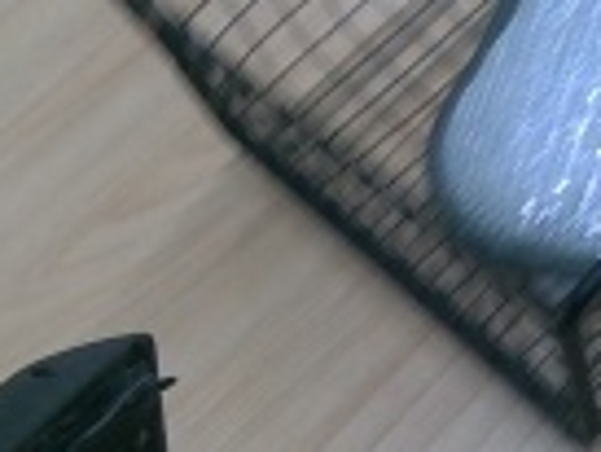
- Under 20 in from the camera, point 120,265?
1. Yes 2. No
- 1
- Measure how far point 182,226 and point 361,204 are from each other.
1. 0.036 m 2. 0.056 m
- 2
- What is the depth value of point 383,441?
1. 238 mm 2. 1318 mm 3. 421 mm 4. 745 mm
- 1
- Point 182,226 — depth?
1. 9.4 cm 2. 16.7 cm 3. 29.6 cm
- 3
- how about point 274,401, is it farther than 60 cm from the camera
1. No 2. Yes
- 1
